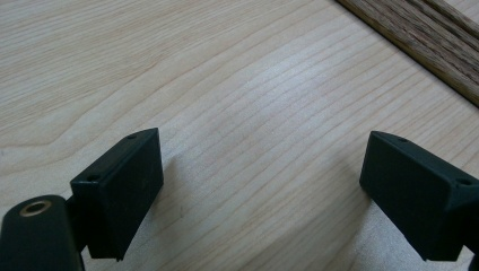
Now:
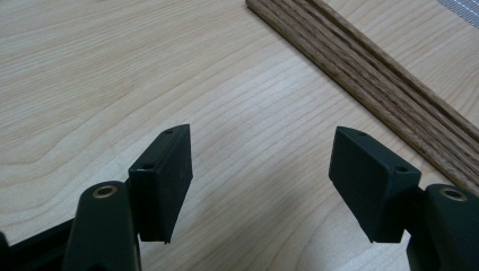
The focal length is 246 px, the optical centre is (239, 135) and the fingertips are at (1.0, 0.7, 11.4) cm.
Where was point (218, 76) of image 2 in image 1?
[263, 45]
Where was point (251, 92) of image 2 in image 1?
[304, 64]
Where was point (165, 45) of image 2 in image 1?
[198, 10]
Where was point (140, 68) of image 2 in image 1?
[170, 36]
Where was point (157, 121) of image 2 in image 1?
[192, 97]
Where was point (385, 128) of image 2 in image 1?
[473, 108]
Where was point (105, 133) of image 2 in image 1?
[131, 111]
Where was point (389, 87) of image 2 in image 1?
[475, 58]
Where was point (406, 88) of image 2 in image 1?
out of view
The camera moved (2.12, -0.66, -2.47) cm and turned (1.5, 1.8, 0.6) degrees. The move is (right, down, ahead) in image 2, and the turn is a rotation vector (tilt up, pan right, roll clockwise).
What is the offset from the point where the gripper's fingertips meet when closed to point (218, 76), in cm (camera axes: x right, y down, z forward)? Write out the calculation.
Match in image 1: (263, 45)
Lens distortion: small
With the camera's turn undone = (263, 45) rotated by (-1.5, -1.8, -0.6) degrees = (254, 52)
Shift in x = 254 − 218 = 36 px
Pixels from centre = 254 − 239 = 15 px
Depth = (focal length × move right − pixels from centre × move ahead) ÷ shift = (246 × 2.12 − 15 × (-2.47)) ÷ 36 = (521.52 − (-37.05)) ÷ 36 = 558.57 ÷ 36 = 15.5 cm
Right of the camera = (x − centre x) × depth ÷ focal length = (218 − 239) × 15.5 ÷ 246 = -1.3 cm
Down from the camera = (y − centre y) × depth ÷ focal length = (76 − 135) × 15.5 ÷ 246 = -3.7 cm
From the fingertips = (right, down, depth) − fingertips = (-1.3, -3.7, 15.5) − (1.0, 0.7, 11.4) = (-2.3, -4.4, 4.1) cm
Between the fingers? no
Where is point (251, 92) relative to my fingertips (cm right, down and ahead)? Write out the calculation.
Match in image 1: (304, 64)
Lens distortion: small
With the camera's turn undone = (304, 64) rotated by (-1.5, -1.8, -0.6) degrees = (295, 71)
Shift in x = 295 − 251 = 44 px
Pixels from centre = 295 − 239 = 56 px
Depth = (focal length × move right − pixels from centre × move ahead) ÷ shift = (246 × 2.12 − 56 × (-2.47)) ÷ 44 = (521.52 − (-138.32)) ÷ 44 = 659.84 ÷ 44 = 15.0 cm
Right of the camera = (x − centre x) × depth ÷ focal length = (251 − 239) × 15.0 ÷ 246 = 0.7 cm
Down from the camera = (y − centre y) × depth ÷ focal length = (92 − 135) × 15.0 ÷ 246 = -2.6 cm
From the fingertips = (right, down, depth) − fingertips = (0.7, -2.6, 15.0) − (1.0, 0.7, 11.4) = (-0.3, -3.3, 3.6) cm
Between the fingers? no
